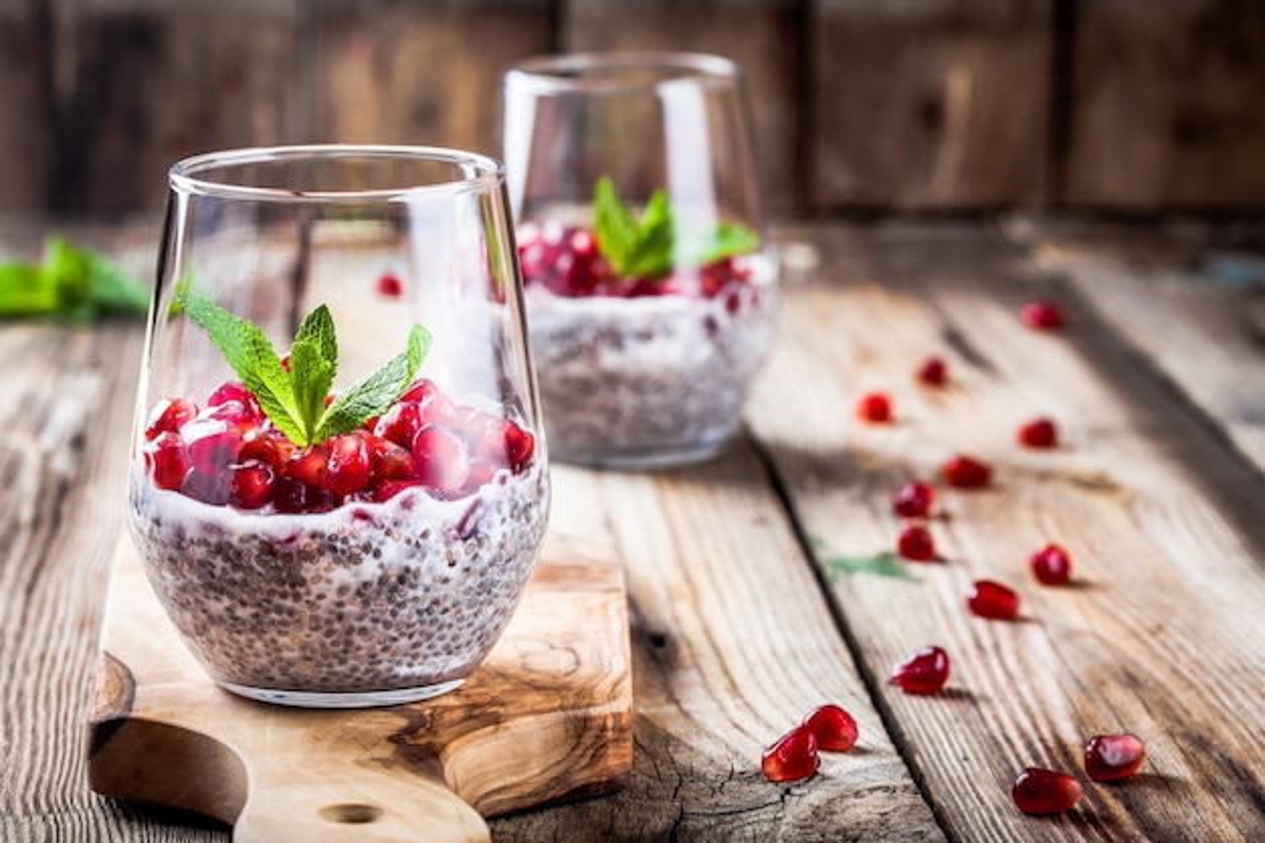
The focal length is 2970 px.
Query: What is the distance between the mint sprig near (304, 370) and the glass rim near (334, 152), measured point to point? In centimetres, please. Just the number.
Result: 6.2
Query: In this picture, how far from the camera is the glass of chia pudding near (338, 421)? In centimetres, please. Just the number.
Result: 56.3
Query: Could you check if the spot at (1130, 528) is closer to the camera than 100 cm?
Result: Yes.
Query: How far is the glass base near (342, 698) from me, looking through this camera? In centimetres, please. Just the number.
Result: 57.6
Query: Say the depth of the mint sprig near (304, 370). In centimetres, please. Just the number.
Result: 55.9
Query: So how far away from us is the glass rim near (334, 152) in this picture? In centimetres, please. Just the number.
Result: 60.1
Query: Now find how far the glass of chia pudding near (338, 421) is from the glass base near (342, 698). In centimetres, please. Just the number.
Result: 5.5
